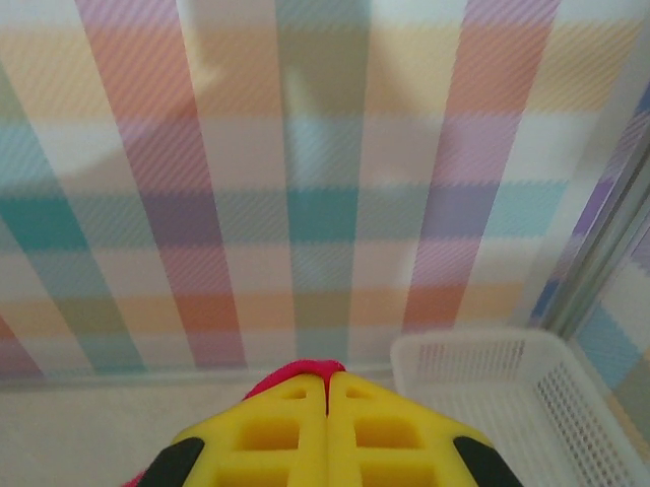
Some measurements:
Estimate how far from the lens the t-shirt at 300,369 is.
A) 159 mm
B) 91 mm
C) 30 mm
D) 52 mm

B

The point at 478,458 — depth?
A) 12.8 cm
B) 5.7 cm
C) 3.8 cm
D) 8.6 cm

B

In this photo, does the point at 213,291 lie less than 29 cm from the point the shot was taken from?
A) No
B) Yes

A

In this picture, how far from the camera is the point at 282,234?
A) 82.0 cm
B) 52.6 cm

B

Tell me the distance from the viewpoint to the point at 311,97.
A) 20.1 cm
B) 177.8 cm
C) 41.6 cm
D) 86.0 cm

C

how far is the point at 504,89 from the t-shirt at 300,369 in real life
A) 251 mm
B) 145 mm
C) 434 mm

C

